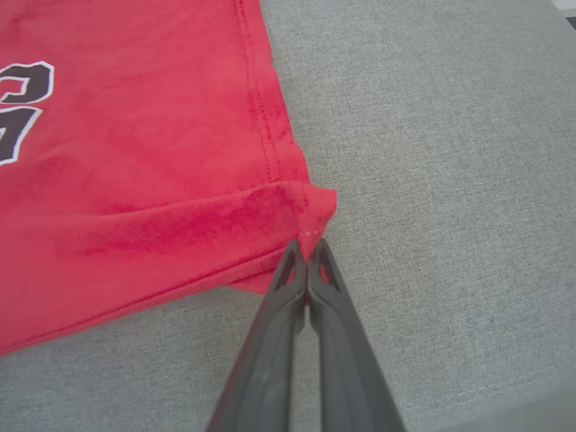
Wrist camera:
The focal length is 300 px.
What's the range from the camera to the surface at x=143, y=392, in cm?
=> Roughly 14.8 cm
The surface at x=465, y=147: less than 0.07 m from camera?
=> No
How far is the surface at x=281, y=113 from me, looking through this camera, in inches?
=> Roughly 7.4 in
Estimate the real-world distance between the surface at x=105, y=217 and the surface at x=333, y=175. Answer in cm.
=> Roughly 12.8 cm
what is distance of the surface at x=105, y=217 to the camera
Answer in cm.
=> Roughly 16.7 cm
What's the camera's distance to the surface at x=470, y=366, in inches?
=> Roughly 5.7 in
